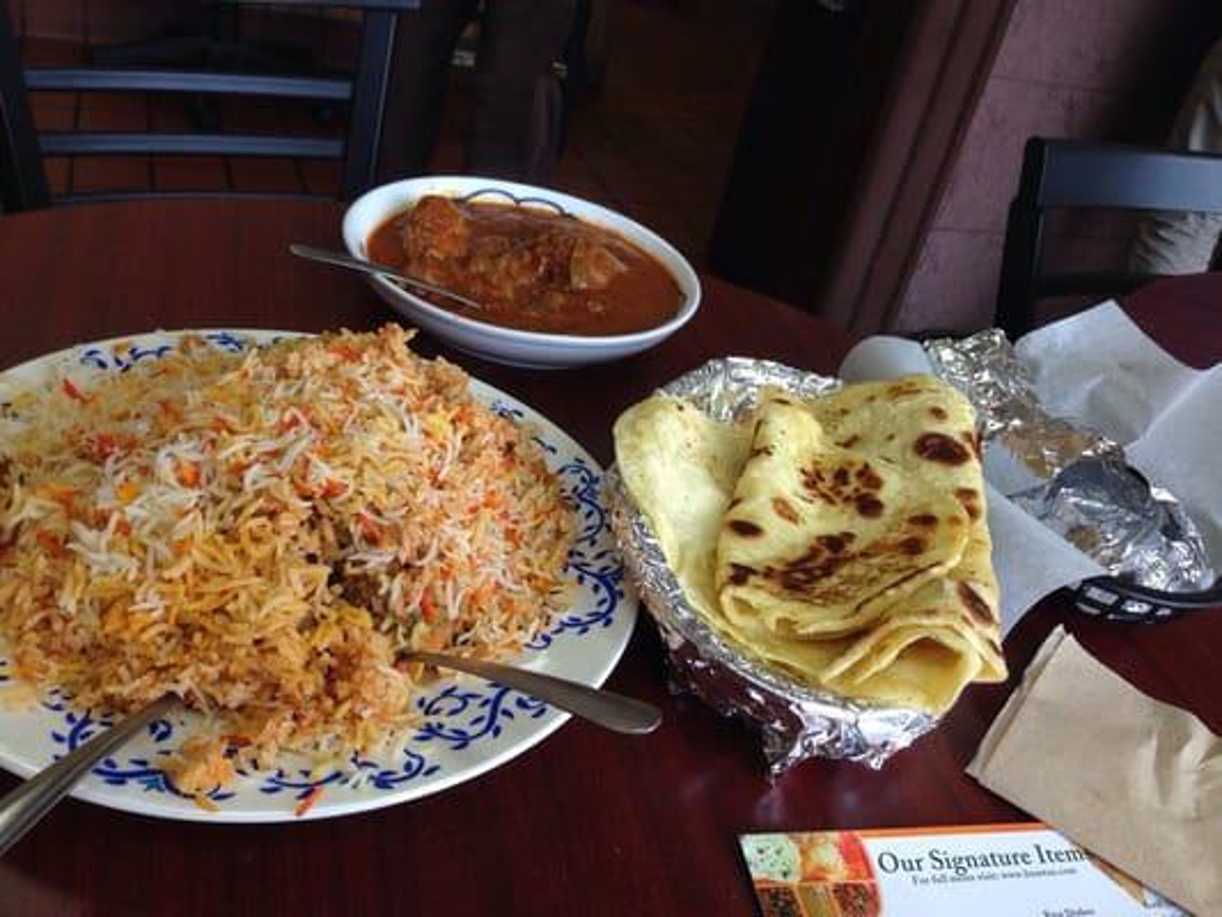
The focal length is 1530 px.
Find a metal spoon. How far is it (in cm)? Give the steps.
Location: (558, 693)
Opposite edges: (400, 654), (659, 723)
Span in pixels = √((659 − 400)² + (723 − 654)²) = 268 px
Real span ≈ 11.2 cm
Depth = focal length × real span / span in pixels = 1530 × 11.2 / 268 = 63.9 cm
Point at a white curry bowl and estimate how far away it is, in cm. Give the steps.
Location: (514, 338)
Opposite edges: (345, 228), (688, 319)
Span in pixels = √((688 − 345)² + (319 − 228)²) = 355 px
Real span ≈ 19.8 cm
Depth = focal length × real span / span in pixels = 1530 × 19.8 / 355 = 85.3 cm
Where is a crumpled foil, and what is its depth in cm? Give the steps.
Location: (727, 661)
Opposite edges: (668, 386), (805, 757)
Span in pixels = √((805 − 668)² + (757 − 386)²) = 395 px
Real span ≈ 17.4 cm
Depth = focal length × real span / span in pixels = 1530 × 17.4 / 395 = 67.4 cm
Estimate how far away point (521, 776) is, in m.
0.662
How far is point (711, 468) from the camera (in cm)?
77.8
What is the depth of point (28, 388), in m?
0.738
